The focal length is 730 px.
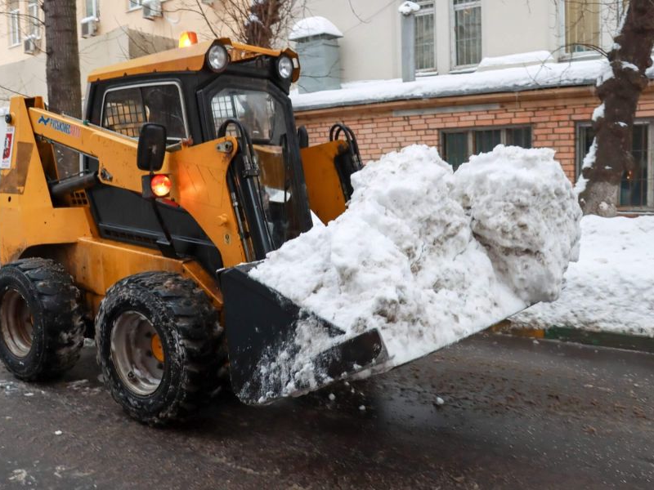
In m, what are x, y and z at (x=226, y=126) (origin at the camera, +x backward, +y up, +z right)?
(-4.58, 0.75, -0.64)

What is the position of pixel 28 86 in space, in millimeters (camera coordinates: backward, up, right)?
(-17267, 3809, -7157)

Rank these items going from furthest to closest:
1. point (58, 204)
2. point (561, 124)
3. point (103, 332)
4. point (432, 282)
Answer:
1. point (561, 124)
2. point (58, 204)
3. point (103, 332)
4. point (432, 282)

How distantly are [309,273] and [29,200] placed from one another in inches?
116

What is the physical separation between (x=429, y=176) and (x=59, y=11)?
7.44 m

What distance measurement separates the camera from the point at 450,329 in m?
3.79

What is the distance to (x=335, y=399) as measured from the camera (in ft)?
16.4

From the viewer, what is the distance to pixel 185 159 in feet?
14.9

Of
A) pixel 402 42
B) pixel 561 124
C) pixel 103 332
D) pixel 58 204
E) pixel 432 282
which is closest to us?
pixel 432 282

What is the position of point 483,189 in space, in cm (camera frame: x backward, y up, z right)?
(-435, 33, 93)

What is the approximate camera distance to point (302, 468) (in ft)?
12.9

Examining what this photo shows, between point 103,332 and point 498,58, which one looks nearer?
point 103,332

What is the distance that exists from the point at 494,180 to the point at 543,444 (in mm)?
1565

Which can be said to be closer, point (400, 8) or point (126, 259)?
point (126, 259)

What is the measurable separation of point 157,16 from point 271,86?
45.0 ft

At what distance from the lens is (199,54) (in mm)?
4537

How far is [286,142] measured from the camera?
5010mm

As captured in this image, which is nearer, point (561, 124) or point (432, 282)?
point (432, 282)

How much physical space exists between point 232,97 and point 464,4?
8.91 meters

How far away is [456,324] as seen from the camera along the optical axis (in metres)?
3.84

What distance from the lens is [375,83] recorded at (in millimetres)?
12671

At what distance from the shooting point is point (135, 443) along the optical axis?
4.25 metres

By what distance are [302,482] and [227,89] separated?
2.49 meters
